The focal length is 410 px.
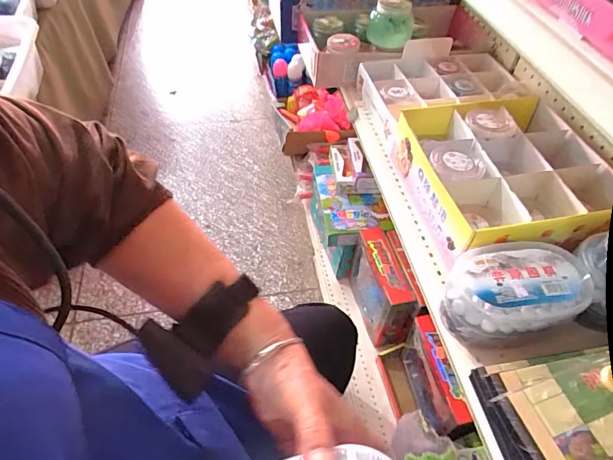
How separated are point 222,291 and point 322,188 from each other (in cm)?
72.1

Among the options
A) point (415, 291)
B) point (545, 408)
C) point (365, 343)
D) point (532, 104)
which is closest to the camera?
point (545, 408)

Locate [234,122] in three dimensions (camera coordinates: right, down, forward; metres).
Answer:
(-0.302, -0.449, 1.706)

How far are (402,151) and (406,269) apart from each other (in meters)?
0.297

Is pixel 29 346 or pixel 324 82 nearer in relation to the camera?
pixel 29 346

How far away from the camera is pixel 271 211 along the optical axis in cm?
140.2

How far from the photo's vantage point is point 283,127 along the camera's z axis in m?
1.302

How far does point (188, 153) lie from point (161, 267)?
1357mm

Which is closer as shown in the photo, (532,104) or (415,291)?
(532,104)

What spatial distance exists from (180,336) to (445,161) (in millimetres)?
414

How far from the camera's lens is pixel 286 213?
4.608ft

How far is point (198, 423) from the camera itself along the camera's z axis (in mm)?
339

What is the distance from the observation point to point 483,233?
1.578ft

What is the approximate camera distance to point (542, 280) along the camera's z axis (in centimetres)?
45.1

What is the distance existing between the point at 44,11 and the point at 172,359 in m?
1.522

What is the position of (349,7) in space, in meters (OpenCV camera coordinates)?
(0.094, -0.482, 0.881)

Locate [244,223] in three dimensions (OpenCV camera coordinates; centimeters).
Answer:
(-20.8, -2.0, 135.4)

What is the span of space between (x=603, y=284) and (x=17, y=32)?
1.305 metres

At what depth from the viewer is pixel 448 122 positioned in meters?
0.641

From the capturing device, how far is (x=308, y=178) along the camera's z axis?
1230 mm

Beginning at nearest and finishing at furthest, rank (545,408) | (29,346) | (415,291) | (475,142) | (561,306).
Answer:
(29,346)
(545,408)
(561,306)
(475,142)
(415,291)

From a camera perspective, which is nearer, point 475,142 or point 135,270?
point 135,270

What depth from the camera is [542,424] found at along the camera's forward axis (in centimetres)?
33.3
